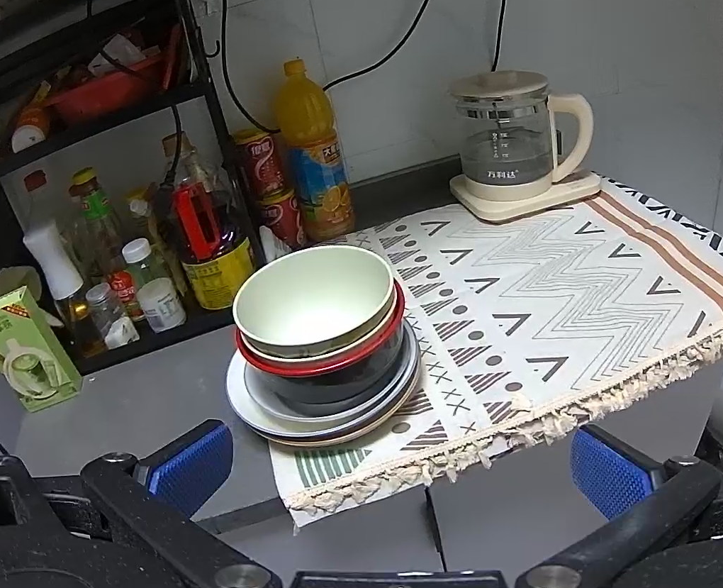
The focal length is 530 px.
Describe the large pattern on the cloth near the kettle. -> Zigzag lines and V shapes
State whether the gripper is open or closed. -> The gripper is open, with its two blue pads wide apart.
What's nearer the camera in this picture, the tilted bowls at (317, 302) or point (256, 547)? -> Point (256, 547)
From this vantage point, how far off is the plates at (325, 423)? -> Approximately 449 mm
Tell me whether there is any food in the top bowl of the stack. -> No, the top bowl is empty.
